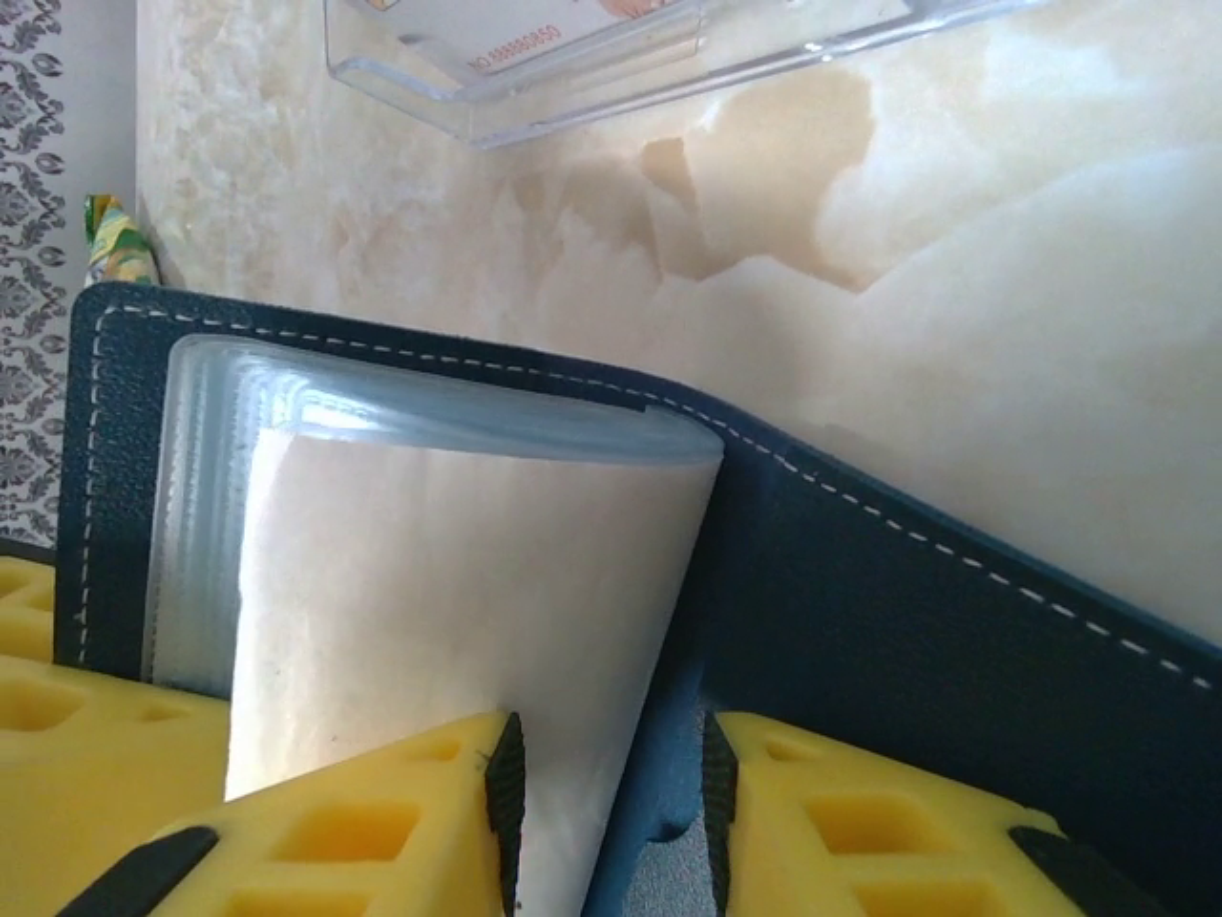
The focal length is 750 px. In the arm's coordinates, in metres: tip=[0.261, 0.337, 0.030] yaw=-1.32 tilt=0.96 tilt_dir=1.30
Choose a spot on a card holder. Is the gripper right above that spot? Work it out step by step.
Card holder: pixel (846, 612)
Spot straight below the gripper: (691, 725)
Error right in the picture ~ 0.022 m
Error up in the picture ~ 0.019 m
Picture right, in the arm's axes = (cos(yaw), sin(yaw)) = (cos(-1.32), sin(-1.32)) = (0.248, -0.969)
Picture up, in the arm's axes = (-sin(yaw), cos(yaw)) = (0.969, 0.248)
Move = error right * picture right + error up * picture up = 0.022 * (0.248, -0.969) + 0.019 * (0.969, 0.248) = (0.024, -0.017) m
Target = tip + move = (0.261, 0.337) + (0.024, -0.017) = (0.285, 0.320) m
Distance to move = sqrt(0.024**2 + (-0.017)**2) = 0.029 m
Lined up (within 0.02 m)? 0.029 >= 0.02, so no
